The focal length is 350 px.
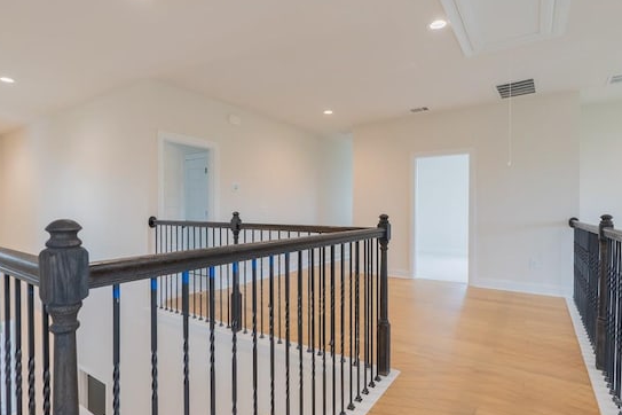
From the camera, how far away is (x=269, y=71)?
148 inches

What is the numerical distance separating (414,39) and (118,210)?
3729mm

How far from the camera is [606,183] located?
5132 mm

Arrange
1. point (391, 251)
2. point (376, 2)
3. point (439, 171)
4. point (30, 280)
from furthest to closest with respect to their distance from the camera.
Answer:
point (439, 171), point (391, 251), point (376, 2), point (30, 280)

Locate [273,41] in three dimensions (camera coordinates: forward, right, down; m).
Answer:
(3.08, -0.34, -1.45)

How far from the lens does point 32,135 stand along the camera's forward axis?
551 cm

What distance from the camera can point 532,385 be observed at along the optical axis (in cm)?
231

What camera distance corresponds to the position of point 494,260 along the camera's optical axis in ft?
16.1

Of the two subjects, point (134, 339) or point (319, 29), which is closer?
point (319, 29)

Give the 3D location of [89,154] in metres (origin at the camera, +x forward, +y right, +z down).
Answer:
(4.51, -2.93, -0.70)

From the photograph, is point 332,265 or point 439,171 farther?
point 439,171

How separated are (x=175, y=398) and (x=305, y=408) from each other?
1.87 meters

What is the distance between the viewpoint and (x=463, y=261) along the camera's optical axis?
7529 millimetres

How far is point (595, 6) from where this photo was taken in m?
2.62

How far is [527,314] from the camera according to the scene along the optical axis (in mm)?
3769

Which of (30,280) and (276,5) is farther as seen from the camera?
(276,5)

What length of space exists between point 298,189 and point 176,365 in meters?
3.61

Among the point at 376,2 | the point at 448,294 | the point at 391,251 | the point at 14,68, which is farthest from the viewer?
the point at 391,251

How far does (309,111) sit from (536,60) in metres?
2.88

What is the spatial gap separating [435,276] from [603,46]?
3628mm

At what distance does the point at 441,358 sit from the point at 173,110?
388 cm

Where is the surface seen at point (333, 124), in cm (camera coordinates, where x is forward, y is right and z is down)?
(611, 38, -143)

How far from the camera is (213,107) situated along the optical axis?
188 inches
